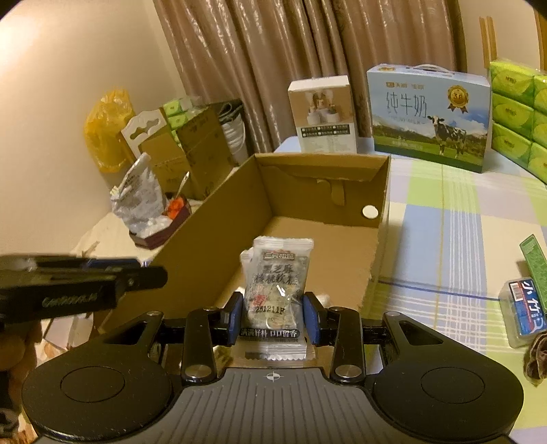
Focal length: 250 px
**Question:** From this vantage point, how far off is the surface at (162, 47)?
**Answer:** About 1372 millimeters

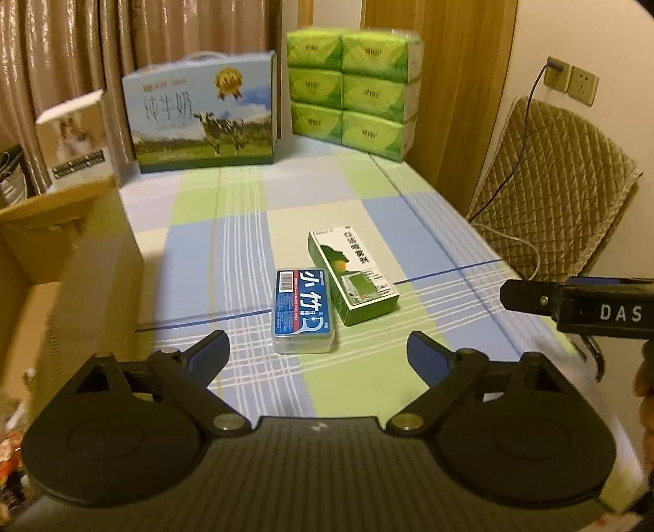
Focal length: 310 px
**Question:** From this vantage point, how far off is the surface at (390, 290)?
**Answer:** About 295 millimeters

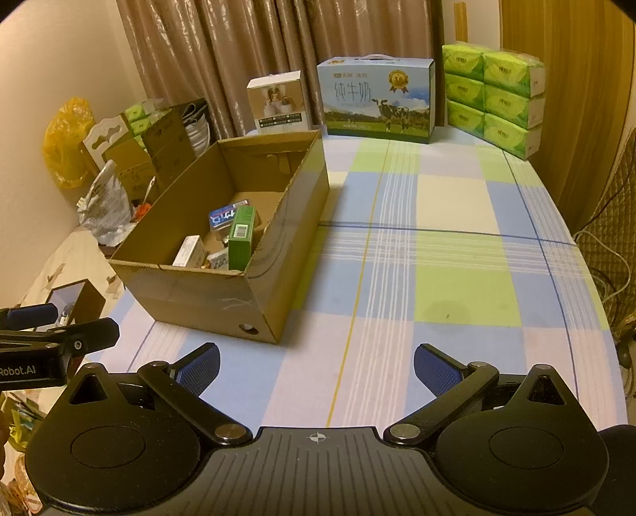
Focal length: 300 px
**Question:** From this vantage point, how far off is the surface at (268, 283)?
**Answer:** About 312 millimeters

